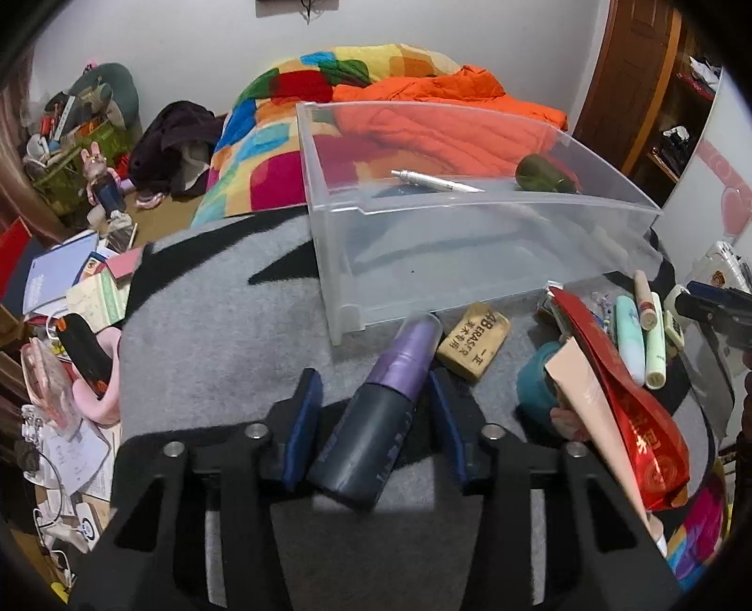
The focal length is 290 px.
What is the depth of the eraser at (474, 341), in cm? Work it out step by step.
Actual size ≈ 2.4 cm
Edges: (454, 326), (495, 356)
Apparent size = sqrt((495 - 454)^2 + (356 - 326)^2) = 51 px
Distance from the camera = focal length * actual size / apparent size = 290 * 2.4 / 51 = 13.6 cm
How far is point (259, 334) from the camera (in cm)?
13.5
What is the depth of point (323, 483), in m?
0.077
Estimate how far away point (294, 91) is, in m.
0.545
